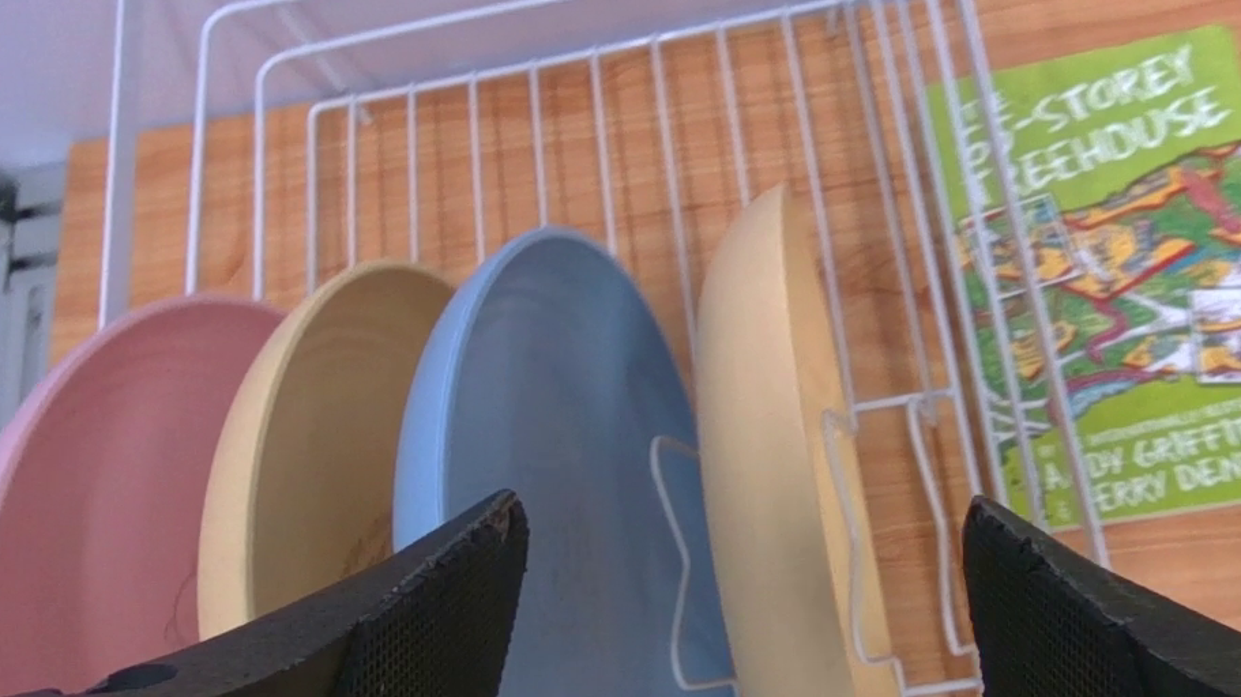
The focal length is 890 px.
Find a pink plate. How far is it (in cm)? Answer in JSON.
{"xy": [71, 560], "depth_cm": 20.9}
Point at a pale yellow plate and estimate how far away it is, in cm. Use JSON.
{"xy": [822, 696], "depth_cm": 17.2}
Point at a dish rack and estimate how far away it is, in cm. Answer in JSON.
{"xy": [349, 31], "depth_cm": 39.7}
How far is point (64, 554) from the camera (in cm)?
20.7
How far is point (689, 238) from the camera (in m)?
0.405
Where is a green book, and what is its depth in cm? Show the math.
Position in the image: (1191, 355)
Edges: (1086, 53), (1185, 510)
Apparent size = √((1185 − 1086)² + (510 − 53)²) = 468 px
True size ≈ 19.5 cm
Distance from the camera = focal length × true size ÷ apparent size = 890 × 19.5 ÷ 468 = 37.1 cm
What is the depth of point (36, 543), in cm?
19.7
